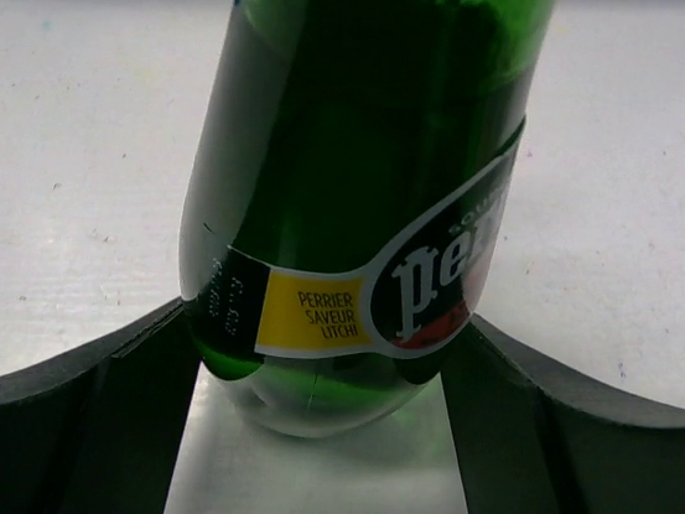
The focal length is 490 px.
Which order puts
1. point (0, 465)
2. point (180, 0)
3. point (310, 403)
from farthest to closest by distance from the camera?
point (180, 0)
point (310, 403)
point (0, 465)

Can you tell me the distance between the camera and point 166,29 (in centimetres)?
23.5

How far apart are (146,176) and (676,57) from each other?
0.293 metres

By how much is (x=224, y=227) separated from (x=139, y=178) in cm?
13.4

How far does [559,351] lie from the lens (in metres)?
0.194

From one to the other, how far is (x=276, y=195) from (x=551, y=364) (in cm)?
6.1

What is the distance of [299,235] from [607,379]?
0.541ft

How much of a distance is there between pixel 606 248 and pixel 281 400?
0.172 metres

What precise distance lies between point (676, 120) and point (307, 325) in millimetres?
257

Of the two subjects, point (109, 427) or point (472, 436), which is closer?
point (109, 427)

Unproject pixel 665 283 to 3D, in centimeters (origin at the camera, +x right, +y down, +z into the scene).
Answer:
(14.2, 1.1, 21.2)

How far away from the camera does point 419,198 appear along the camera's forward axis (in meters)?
0.078

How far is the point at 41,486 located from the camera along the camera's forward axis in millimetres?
69

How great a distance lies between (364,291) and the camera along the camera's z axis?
0.286 ft

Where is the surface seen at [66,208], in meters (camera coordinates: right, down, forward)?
(-0.111, -0.019, 0.192)

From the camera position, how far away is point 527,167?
228 mm

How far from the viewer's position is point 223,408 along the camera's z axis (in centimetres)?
17.0

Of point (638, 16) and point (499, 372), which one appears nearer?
point (499, 372)

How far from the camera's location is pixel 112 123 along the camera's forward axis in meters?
0.210

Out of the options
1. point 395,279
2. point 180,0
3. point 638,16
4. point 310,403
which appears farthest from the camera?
point 638,16

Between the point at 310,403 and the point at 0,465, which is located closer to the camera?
the point at 0,465

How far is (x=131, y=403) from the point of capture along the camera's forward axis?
0.098m

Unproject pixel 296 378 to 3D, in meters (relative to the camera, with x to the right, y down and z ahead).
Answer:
(-0.010, 0.026, 0.103)
